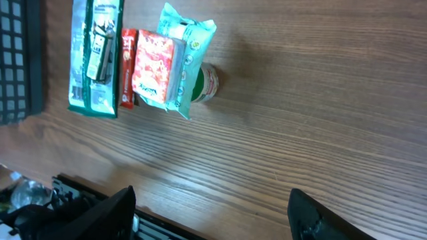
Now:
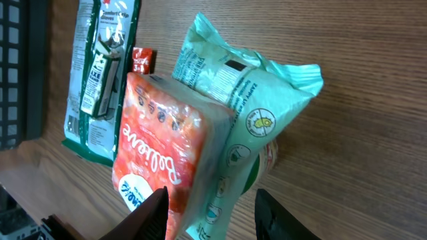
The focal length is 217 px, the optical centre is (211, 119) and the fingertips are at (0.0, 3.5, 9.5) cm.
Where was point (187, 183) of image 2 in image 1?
[168, 68]
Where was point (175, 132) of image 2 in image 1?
[163, 47]
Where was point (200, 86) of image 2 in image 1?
[170, 34]
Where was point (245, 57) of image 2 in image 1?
[188, 20]
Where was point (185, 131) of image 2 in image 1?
[166, 46]
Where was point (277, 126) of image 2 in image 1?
[201, 45]
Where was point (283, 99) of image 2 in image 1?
[202, 35]
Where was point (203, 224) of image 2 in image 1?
[176, 98]
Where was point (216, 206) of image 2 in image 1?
[182, 86]
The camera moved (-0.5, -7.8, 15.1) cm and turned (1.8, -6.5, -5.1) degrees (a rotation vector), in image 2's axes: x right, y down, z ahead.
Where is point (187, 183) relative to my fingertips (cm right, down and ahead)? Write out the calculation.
Same point in image 1: (168, 68)
Lens distortion: small
With the camera's turn undone = (168, 68) rotated by (-1.8, 6.5, 5.1) degrees = (198, 73)
Parallax in y = 73 − 183 = -110 px
Pixels from centre = 73 − 119 = -46 px
Depth = (focal length × move down − pixels from centre × move ahead) ÷ parallax = (217 × (-7.8) − (-46) × 15.1) ÷ (-110) = (-1692.6 − (-694.6)) ÷ (-110) = -998 ÷ (-110) = 9.1 cm
Right of the camera = (x − centre x) × depth ÷ focal length = (187 − 211) × 9.1 ÷ 217 = -1.0 cm
Down from the camera = (y − centre y) × depth ÷ focal length = (183 − 119) × 9.1 ÷ 217 = 2.7 cm
From the fingertips = (right, down, depth) − fingertips = (-1.0, 2.7, 9.1) − (0.0, 3.5, 9.5) = (-1.0, -0.8, -0.4) cm
Between the fingers? yes
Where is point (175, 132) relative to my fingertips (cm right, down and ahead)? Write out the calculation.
Same point in image 1: (163, 47)
Lens distortion: small
With the camera's turn undone = (163, 47) rotated by (-1.8, 6.5, 5.1) degrees = (195, 53)
Parallax in y = 53 − 132 = -79 px
Pixels from centre = 53 − 119 = -66 px
Depth = (focal length × move down − pixels from centre × move ahead) ÷ parallax = (217 × (-7.8) − (-66) × 15.1) ÷ (-79) = (-1692.6 − (-996.6)) ÷ (-79) = -696 ÷ (-79) = 8.8 cm
Right of the camera = (x − centre x) × depth ÷ focal length = (175 − 211) × 8.8 ÷ 217 = -1.5 cm
Down from the camera = (y − centre y) × depth ÷ focal length = (132 − 119) × 8.8 ÷ 217 = 0.5 cm
From the fingertips = (right, down, depth) − fingertips = (-1.5, 0.5, 8.8) − (0.0, 3.5, 9.5) = (-1.5, -3.0, -0.7) cm
Between the fingers? no
